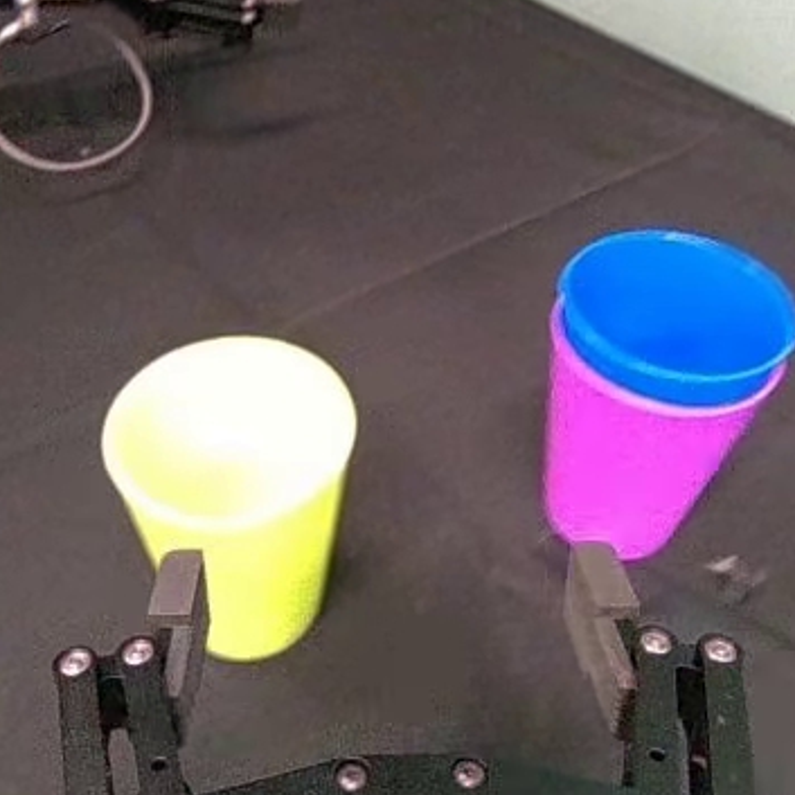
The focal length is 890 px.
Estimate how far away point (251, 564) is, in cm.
21.6
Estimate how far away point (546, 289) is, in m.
0.395
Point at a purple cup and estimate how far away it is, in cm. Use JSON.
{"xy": [633, 460], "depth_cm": 24.8}
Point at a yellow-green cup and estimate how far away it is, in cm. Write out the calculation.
Pixel: (228, 438)
Opposite edges: (185, 347), (317, 610)
Apparent size = √((317 − 185)² + (610 − 347)²) = 294 px
True size ≈ 8.7 cm
Depth = focal length × true size / apparent size = 890 × 8.7 / 294 = 26.3 cm
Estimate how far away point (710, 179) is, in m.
0.464
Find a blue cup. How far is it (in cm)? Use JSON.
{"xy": [674, 314], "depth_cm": 28.1}
